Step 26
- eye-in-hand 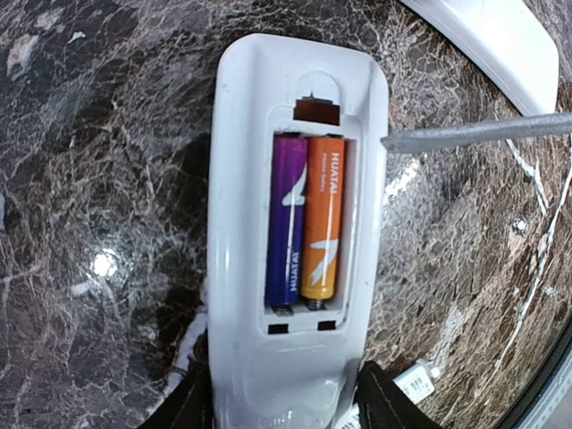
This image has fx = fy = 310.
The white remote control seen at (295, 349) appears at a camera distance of 7.7 centimetres.
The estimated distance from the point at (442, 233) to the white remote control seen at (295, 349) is 7.4 centimetres.
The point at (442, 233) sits 11.0 centimetres from the camera.
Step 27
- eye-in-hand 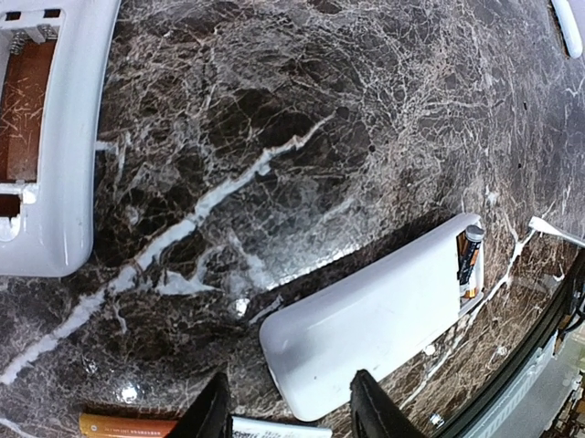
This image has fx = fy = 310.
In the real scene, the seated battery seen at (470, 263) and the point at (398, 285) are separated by 5.3 centimetres, point to point.
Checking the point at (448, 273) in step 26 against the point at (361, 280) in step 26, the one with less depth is the point at (361, 280) in step 26.
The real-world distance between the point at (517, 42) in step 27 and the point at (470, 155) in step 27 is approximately 14.8 centimetres.
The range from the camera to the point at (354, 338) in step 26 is 8.3 centimetres.
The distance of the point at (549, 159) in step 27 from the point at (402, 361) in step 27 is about 25.1 centimetres.
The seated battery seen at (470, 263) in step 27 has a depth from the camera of 14.2 centimetres.
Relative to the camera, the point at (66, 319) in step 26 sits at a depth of 8.2 centimetres.
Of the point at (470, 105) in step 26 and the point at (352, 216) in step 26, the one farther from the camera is the point at (470, 105) in step 26.
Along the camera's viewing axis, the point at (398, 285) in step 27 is 12.2 centimetres out.
